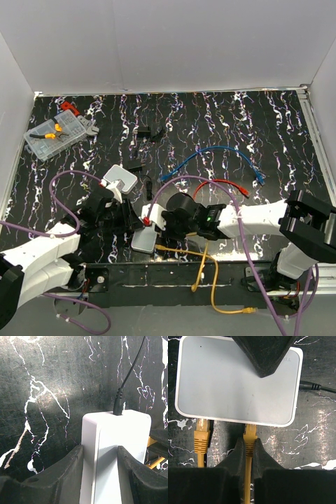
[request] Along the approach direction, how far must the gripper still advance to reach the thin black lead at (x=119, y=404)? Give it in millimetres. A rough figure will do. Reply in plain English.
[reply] In the gripper's forward direction, the gap from the tips to the thin black lead at (x=119, y=404) measures 31 mm.
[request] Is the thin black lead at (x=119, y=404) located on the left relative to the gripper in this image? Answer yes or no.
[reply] no
